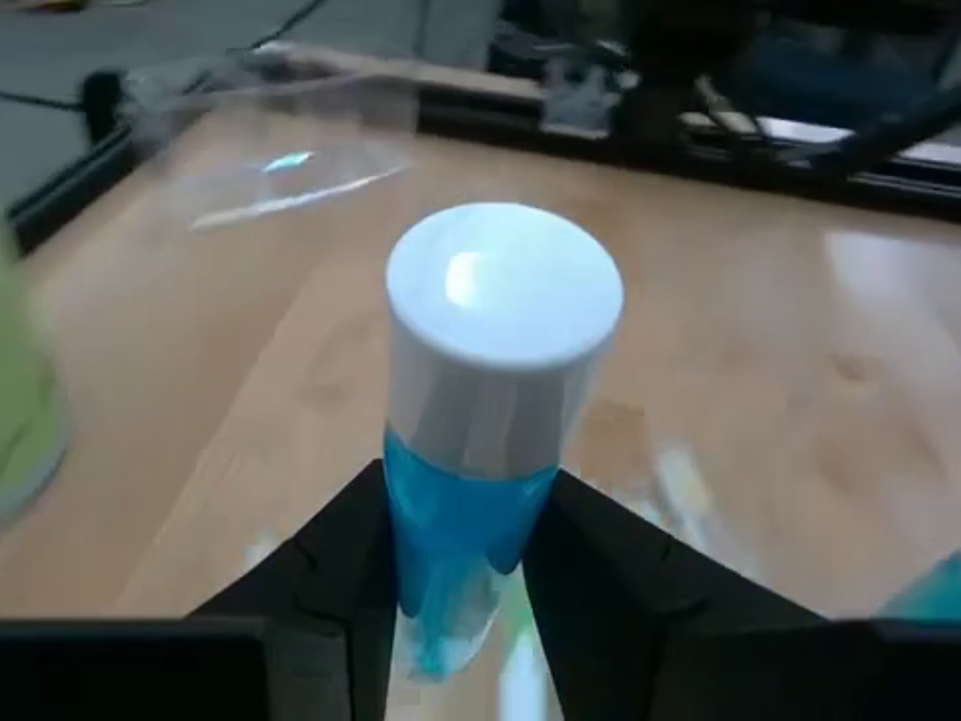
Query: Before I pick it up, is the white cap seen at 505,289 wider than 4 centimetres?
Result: no
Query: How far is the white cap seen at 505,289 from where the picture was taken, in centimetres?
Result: 5.7 centimetres
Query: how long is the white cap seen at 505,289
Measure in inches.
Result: 1.0 inches
